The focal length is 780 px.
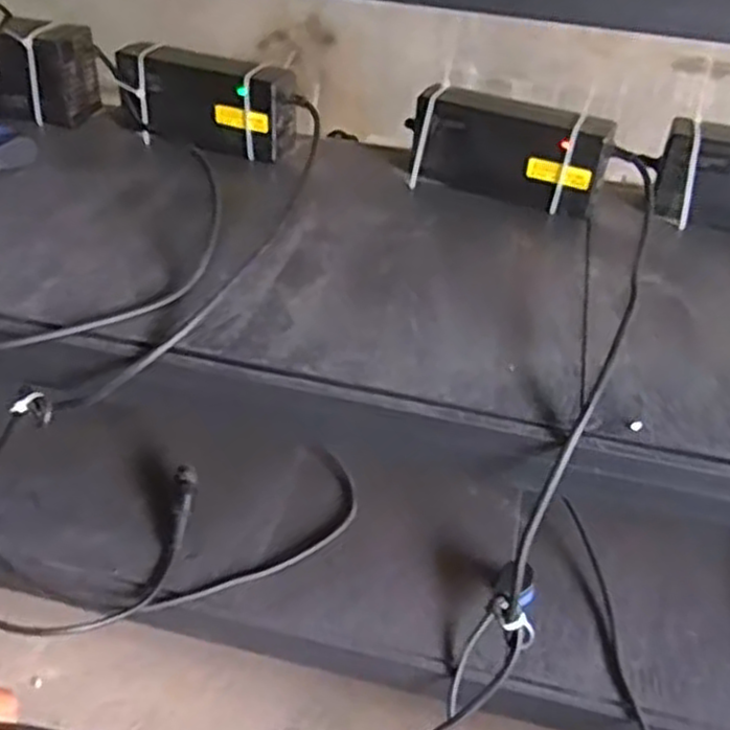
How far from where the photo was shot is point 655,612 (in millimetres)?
731

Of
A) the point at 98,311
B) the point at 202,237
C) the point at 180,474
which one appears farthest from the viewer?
the point at 180,474

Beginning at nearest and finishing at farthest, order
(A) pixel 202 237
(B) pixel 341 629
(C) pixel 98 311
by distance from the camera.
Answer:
(C) pixel 98 311
(A) pixel 202 237
(B) pixel 341 629

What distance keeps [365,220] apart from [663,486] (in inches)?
13.36

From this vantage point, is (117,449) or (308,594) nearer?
(308,594)

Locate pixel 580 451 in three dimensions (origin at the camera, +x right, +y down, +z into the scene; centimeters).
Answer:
(13.6, 5.4, 49.0)

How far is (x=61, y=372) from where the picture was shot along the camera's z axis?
562 millimetres

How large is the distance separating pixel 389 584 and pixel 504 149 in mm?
417

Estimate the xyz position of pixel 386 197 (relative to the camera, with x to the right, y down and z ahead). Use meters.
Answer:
(0.020, -0.156, 0.726)

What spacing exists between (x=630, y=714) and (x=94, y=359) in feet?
1.705

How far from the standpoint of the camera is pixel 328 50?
52.39 inches

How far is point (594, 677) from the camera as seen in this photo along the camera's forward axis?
2.215 ft

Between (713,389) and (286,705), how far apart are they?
57.1cm

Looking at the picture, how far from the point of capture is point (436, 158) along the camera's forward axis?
733 mm

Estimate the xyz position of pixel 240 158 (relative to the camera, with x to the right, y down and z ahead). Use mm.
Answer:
(-121, -200, 754)

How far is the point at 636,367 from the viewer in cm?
54.3

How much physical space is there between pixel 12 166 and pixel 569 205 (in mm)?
509

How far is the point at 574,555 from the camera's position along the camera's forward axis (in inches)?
30.21

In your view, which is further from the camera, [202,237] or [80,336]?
[202,237]

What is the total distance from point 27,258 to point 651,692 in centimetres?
62.9

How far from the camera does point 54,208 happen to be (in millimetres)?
674

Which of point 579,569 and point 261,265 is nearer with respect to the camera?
point 261,265

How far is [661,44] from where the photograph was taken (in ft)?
3.886
